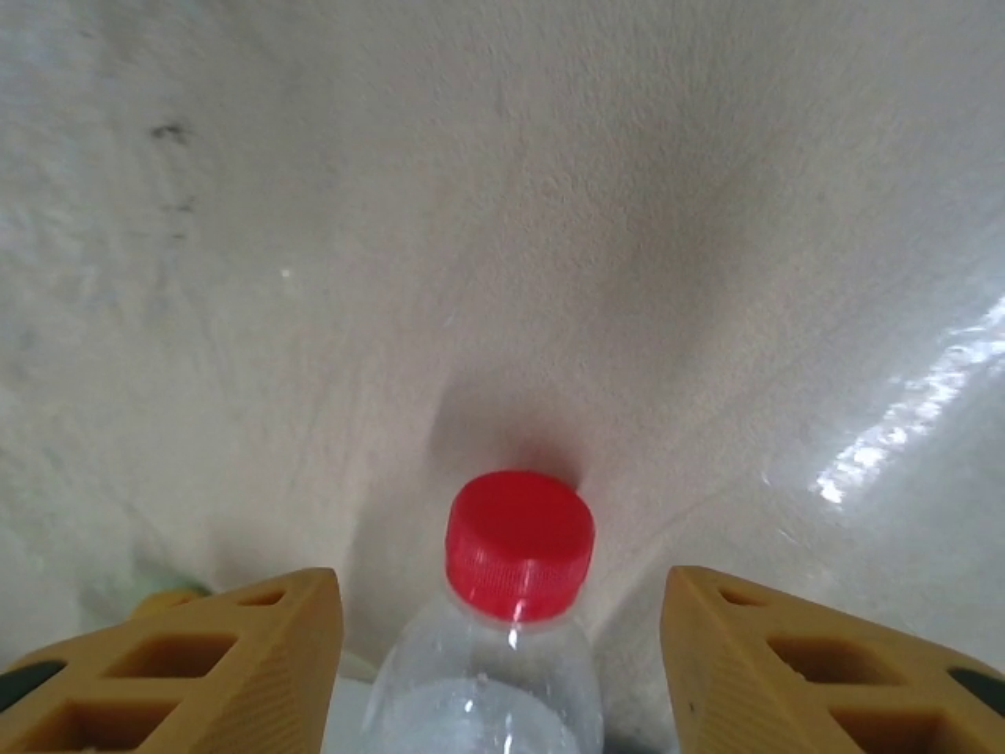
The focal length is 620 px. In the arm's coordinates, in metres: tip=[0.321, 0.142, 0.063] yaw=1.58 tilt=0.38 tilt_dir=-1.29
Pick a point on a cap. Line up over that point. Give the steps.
Cap: pixel (522, 525)
Going straight down, the gripper lands at: (589, 412)
Offset right in the picture ~ -0.007 m
Offset up in the picture ~ -0.015 m
Picture right, in the arm's axes = (cos(yaw), sin(yaw)) = (cos(1.58), sin(1.58)) = (-0.009, 1.000)
Picture up, in the arm's axes = (-sin(yaw), cos(yaw)) = (-1.000, -0.009)
Move = offset right * picture right + offset up * picture up = -0.007 * (-0.009, 1.000) + (-0.015) * (-1.000, -0.009) = (0.015, -0.007) m
New position = tip + move = (0.321, 0.142) + (0.015, -0.007) = (0.336, 0.135) m
Length of the move = sqrt(0.015**2 + (-0.007)**2) = 0.017 m
Lined up before the move (within 0.02 m)? 0.017 < 0.02, so yes
